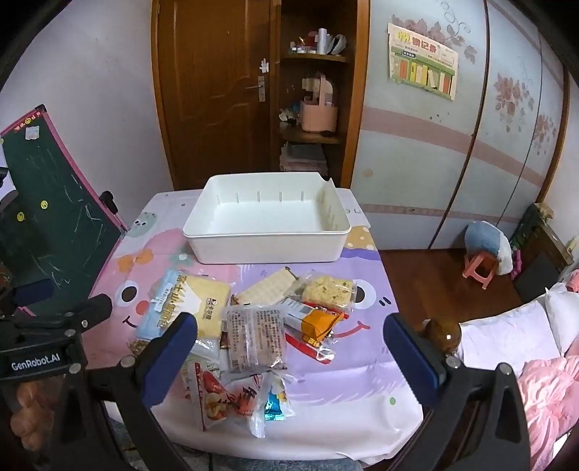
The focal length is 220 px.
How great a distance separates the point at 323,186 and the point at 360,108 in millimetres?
535

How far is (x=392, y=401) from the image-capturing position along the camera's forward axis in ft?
0.805

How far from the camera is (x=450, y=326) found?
419mm

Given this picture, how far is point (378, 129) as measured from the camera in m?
0.869

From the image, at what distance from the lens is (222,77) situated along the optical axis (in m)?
1.121

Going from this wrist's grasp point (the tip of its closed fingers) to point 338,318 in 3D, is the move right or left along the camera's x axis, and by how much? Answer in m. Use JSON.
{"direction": "right", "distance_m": 0.066}

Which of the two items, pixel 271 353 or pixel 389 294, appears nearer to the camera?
pixel 271 353

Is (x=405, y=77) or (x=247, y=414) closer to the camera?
(x=247, y=414)

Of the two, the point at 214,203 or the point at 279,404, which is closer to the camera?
the point at 279,404

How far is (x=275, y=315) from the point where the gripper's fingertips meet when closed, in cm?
18.0

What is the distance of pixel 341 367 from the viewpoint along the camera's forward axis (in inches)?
11.61

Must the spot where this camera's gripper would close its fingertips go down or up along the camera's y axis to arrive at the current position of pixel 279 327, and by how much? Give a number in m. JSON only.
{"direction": "down", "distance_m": 0.071}

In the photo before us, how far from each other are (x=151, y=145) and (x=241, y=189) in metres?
1.243

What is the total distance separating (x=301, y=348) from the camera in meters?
0.317

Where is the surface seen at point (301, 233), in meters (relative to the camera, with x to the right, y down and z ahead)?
(0.020, -0.029, 0.381)

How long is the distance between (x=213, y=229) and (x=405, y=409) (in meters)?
0.545

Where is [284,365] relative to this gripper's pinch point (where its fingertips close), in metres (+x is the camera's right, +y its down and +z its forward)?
(-0.009, 0.118, 0.137)

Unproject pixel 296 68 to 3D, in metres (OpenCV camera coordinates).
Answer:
(0.038, -1.194, 1.099)

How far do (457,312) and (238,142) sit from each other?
1937 mm

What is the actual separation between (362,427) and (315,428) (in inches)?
2.59

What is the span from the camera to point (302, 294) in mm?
366

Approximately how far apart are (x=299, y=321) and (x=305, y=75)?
1.510 m

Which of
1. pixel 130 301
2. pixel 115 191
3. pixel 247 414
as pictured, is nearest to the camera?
pixel 247 414

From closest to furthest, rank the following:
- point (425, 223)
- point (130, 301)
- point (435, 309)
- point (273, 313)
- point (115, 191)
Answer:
point (273, 313) → point (130, 301) → point (115, 191) → point (435, 309) → point (425, 223)

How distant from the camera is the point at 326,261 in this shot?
44.5cm

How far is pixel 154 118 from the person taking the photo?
1.185 metres

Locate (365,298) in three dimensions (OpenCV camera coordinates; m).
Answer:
(0.138, 0.090, 0.385)
